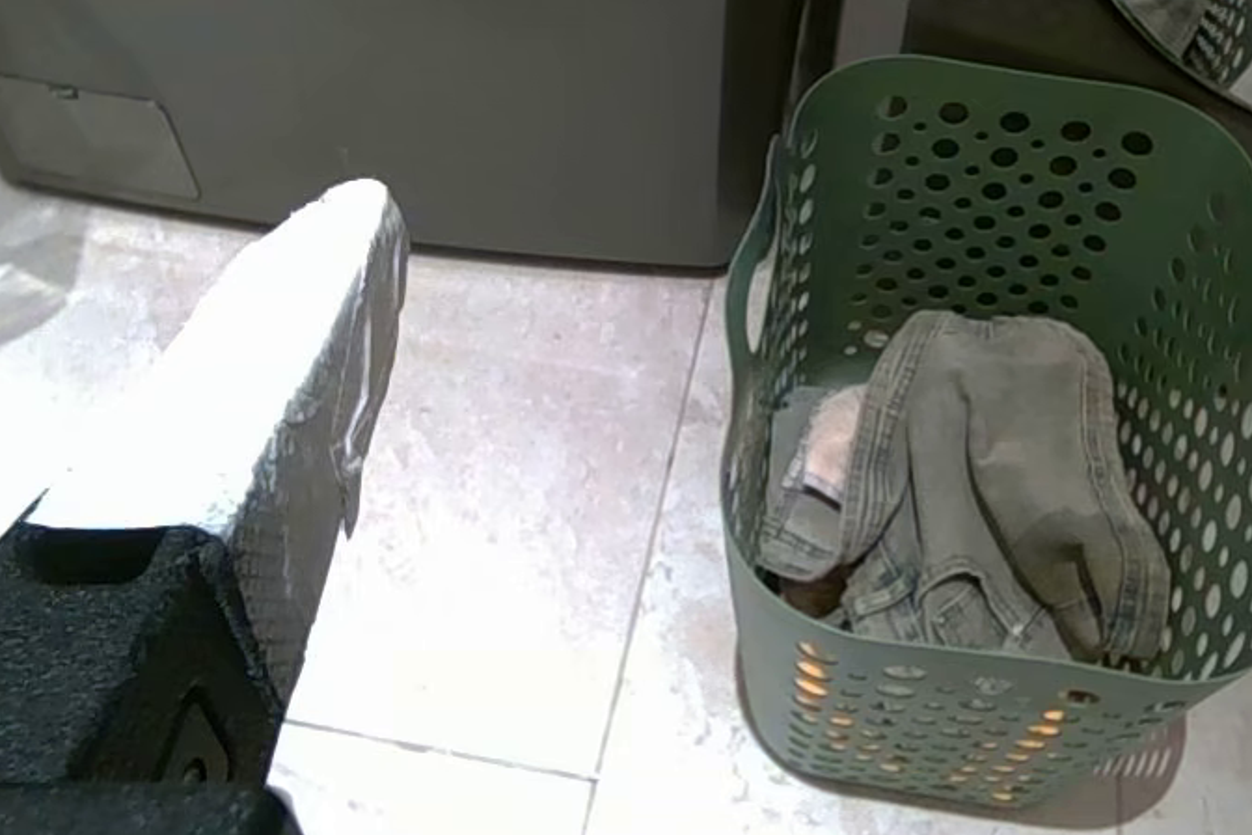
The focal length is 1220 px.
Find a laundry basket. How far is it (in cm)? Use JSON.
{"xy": [986, 189], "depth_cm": 83.7}
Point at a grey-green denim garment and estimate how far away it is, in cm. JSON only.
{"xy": [986, 533], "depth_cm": 77.6}
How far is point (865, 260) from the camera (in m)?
0.888
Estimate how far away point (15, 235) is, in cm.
102.9
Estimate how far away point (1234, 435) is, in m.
0.685
